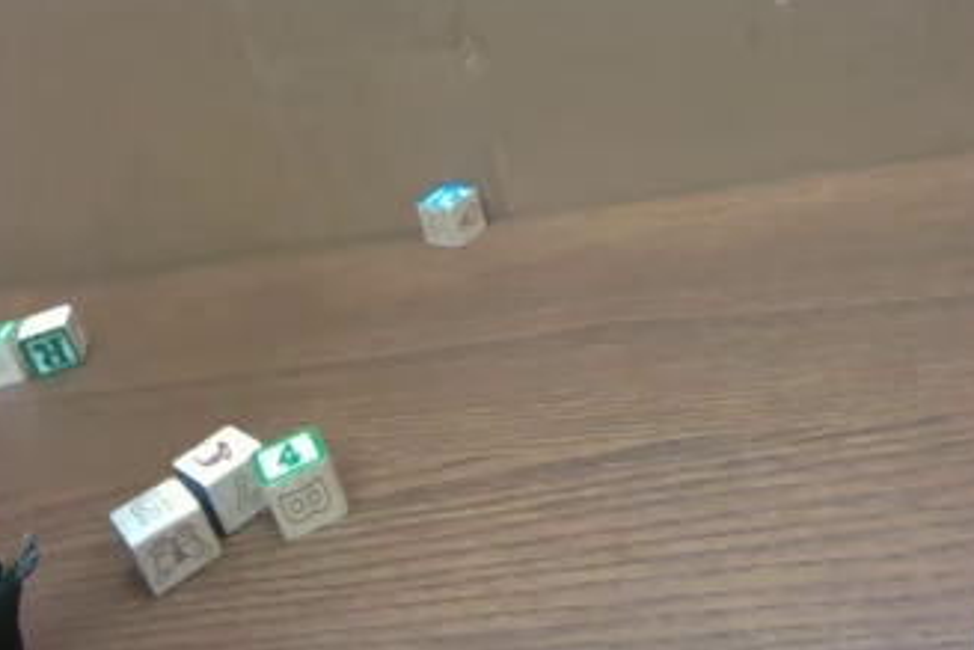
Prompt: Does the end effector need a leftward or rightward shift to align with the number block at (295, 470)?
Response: Left

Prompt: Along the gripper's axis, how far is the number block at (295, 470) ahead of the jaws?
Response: About 251 millimeters

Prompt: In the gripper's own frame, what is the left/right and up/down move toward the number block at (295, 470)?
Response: 98 millimeters to the left; 173 millimeters down

